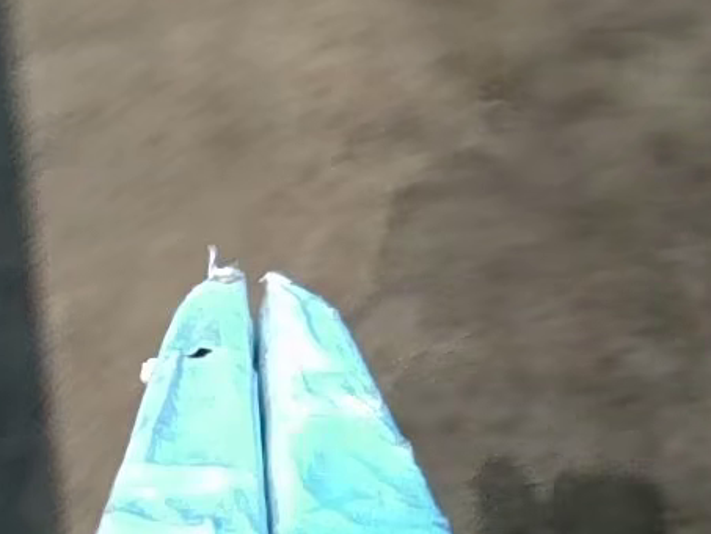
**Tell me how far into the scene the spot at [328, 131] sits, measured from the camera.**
about 56.8 cm

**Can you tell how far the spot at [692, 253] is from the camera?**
about 59.9 cm

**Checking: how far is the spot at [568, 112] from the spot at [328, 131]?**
about 13.0 cm

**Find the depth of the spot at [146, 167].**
about 55.0 cm

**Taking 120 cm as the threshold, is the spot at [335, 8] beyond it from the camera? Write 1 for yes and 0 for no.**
0

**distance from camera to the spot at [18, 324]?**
about 53.3 cm

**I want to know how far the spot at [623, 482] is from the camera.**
about 58.9 cm

